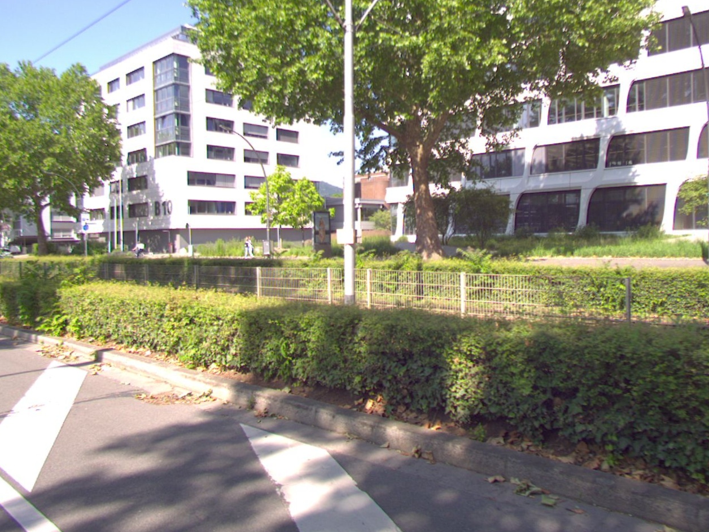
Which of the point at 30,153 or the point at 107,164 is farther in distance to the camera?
the point at 107,164

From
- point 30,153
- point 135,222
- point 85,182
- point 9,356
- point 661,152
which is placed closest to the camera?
point 9,356

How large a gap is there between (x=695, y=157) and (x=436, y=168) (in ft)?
64.0

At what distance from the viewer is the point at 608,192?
38.8 m

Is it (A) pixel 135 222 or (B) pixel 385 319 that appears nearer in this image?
(B) pixel 385 319

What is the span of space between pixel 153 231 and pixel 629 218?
2095 inches

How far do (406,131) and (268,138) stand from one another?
164 ft

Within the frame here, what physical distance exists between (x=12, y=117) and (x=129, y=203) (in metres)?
16.9

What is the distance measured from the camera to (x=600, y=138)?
38.7m

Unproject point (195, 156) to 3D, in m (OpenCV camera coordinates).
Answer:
(-18.71, -12.64, 66.98)

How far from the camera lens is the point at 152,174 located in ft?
226

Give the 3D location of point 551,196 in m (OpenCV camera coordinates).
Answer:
(15.01, -5.16, 41.86)

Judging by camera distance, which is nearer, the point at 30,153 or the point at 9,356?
the point at 9,356

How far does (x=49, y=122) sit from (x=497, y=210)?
47831 millimetres

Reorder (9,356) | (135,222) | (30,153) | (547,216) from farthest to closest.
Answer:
1. (135,222)
2. (30,153)
3. (547,216)
4. (9,356)

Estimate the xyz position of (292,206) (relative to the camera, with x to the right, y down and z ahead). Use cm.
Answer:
(-521, -486, 4763)

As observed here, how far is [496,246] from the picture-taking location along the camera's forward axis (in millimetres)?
35176

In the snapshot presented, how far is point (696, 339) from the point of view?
7.28 meters

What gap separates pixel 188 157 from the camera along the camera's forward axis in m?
71.5

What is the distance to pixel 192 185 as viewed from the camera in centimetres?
7291

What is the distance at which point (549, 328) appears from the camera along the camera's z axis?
8864 mm

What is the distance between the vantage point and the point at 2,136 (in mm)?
56729

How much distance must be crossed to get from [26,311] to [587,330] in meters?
9.97
